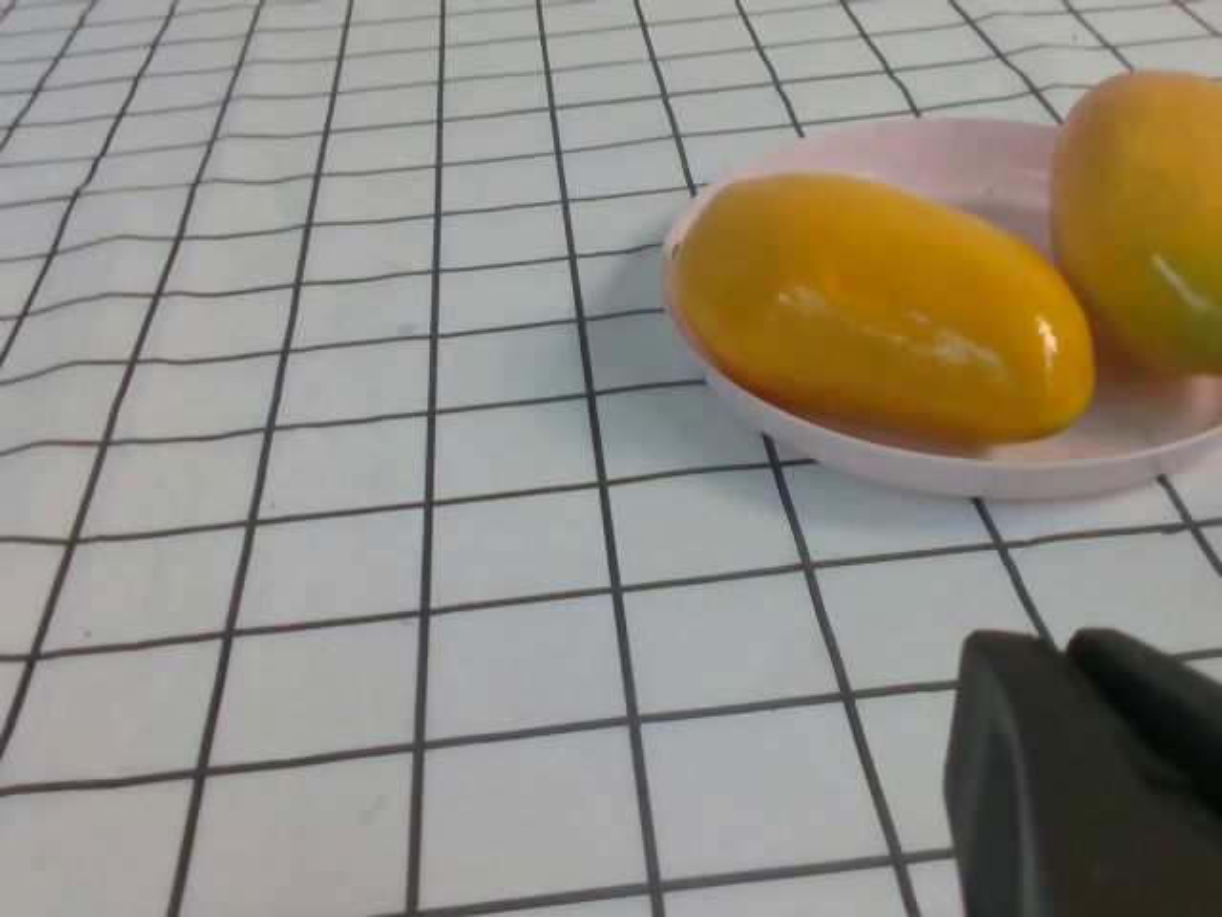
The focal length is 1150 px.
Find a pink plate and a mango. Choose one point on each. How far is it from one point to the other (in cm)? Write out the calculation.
Pink plate: pixel (1148, 425), depth ~ 31.1 cm
Mango: pixel (846, 297), depth ~ 29.1 cm
Gap in the image plane ~ 9.0 cm
Depth gap = 31.1 - 29.1 = 2.0 cm
Distance = sqrt(gap in the image plane**2 + depth gap**2) = sqrt(9.0**2 + 2.0**2) = 9.2 cm
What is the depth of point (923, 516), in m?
0.296
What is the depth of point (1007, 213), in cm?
39.8
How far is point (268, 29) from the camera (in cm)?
58.6
